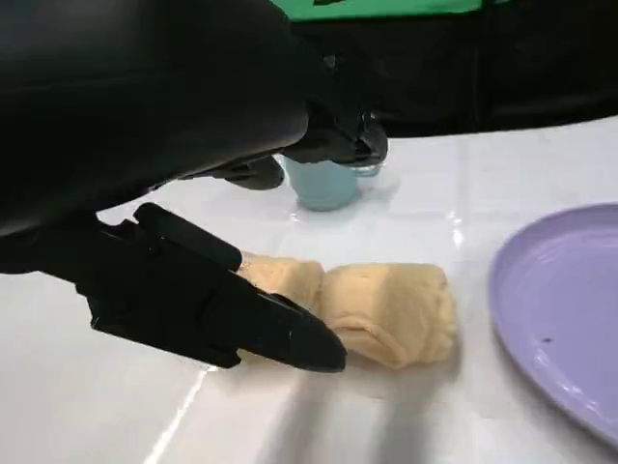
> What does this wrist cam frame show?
A black gripper over a shiny white surface, with a folded tan cloth, a light teal cup-like item and part of a round purple plate in view.
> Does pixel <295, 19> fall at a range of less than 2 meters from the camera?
yep
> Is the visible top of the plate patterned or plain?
Mostly plain
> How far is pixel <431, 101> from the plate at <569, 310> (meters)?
0.719 meters
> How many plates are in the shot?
There is one plate.
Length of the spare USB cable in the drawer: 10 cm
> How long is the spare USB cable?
The spare USB cable is 10 cm long.
